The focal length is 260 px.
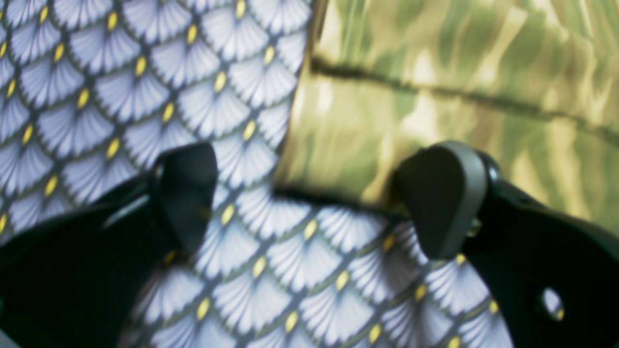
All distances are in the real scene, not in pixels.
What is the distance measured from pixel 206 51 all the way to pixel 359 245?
0.400 feet

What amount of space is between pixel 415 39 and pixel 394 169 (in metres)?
0.071

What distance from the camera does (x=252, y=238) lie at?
120 mm

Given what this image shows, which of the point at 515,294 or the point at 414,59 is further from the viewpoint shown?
the point at 414,59

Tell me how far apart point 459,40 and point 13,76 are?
0.220 metres

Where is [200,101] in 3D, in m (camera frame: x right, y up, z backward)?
(-0.055, 0.037, -0.127)

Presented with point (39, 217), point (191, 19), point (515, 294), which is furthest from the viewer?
point (191, 19)

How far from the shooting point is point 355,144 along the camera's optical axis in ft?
0.395

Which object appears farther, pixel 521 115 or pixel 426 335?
pixel 521 115

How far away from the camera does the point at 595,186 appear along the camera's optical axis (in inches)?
5.57

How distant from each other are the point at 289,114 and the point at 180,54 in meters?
0.062

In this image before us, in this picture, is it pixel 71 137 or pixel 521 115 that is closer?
pixel 71 137

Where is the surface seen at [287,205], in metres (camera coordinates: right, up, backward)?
(-0.013, -0.013, -0.124)

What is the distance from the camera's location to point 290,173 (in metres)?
0.117

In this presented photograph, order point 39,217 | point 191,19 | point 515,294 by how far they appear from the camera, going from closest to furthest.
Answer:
1. point 515,294
2. point 39,217
3. point 191,19

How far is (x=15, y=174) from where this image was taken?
114 millimetres

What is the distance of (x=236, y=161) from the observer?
125 millimetres

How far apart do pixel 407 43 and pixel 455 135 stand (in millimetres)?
54

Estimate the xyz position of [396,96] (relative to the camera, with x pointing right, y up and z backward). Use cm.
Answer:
(4.2, 4.1, -13.3)

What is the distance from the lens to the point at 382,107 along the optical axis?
0.129 m

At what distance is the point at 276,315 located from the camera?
0.377ft

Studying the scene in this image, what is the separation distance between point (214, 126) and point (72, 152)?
0.209 feet

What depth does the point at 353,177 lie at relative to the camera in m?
0.119
